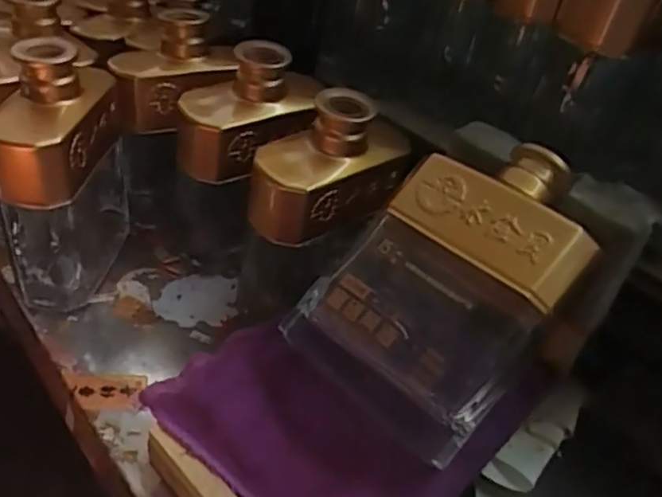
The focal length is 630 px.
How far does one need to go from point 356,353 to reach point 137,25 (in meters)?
0.360

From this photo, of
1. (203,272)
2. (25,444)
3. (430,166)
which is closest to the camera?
(430,166)

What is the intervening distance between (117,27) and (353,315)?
13.77 inches

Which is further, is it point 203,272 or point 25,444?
point 25,444

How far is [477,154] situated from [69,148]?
245mm

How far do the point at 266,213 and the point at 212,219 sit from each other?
0.146 metres

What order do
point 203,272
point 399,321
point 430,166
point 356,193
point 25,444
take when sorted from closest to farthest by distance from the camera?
1. point 399,321
2. point 430,166
3. point 356,193
4. point 203,272
5. point 25,444

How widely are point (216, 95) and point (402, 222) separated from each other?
0.167 metres

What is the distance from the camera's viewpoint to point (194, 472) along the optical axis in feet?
1.043

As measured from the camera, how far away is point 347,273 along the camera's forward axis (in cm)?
34.1

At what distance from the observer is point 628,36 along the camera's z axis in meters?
0.355

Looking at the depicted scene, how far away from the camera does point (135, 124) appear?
0.447 meters

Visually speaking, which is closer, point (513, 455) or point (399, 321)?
point (399, 321)

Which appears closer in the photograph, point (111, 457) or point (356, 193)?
point (111, 457)

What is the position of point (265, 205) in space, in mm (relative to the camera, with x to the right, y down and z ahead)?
(-40, -26, 381)

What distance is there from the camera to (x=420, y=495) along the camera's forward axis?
0.307 m

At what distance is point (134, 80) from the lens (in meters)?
0.438

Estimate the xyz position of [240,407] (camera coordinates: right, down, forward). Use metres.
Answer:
(-0.048, 0.085, 0.335)

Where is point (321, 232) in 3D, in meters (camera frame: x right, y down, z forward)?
(-0.006, -0.010, 0.402)

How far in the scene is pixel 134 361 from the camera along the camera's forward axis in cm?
41.2

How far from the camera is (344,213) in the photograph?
0.404 meters

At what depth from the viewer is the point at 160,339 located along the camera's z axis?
0.434 m

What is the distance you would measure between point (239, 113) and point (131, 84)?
0.088m
